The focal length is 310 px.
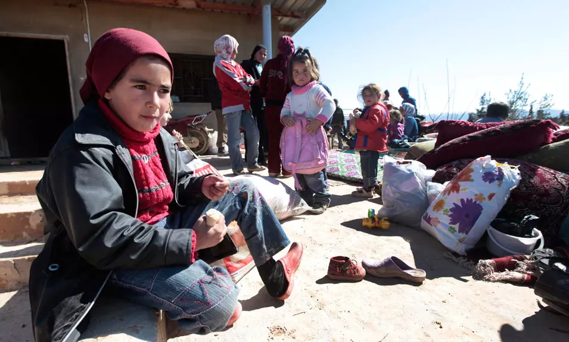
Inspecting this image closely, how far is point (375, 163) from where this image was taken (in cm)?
379

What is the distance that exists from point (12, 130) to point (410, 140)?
27.3ft

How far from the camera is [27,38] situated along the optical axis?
5.44m

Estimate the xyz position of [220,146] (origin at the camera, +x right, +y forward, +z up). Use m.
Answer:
(-1.34, 6.34, 0.52)

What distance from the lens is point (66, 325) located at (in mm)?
883

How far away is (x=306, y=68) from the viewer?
120 inches

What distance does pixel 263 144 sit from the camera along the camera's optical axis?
17.0ft

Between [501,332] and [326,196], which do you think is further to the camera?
[326,196]

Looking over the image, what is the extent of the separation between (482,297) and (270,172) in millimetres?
2985

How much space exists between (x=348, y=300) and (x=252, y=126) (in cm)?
300

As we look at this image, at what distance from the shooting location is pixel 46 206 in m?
1.15

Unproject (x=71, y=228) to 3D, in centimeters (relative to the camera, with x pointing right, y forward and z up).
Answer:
(-66, 95, -18)

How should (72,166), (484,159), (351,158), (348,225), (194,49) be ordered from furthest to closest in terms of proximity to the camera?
(194,49) > (351,158) > (348,225) > (484,159) > (72,166)

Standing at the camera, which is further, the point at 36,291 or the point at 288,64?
the point at 288,64

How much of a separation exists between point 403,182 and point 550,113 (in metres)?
10.6

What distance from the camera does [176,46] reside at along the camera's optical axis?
6.39 meters

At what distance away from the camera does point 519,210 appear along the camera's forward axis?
7.86 ft

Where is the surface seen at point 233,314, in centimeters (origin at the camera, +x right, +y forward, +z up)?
(-23, 137, -65)

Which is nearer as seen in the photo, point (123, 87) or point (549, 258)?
point (123, 87)

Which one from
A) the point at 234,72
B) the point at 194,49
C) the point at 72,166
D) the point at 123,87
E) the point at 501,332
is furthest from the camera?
the point at 194,49

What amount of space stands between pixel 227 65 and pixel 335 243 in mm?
2791

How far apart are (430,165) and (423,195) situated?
0.67 meters

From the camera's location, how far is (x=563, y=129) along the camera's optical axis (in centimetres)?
305
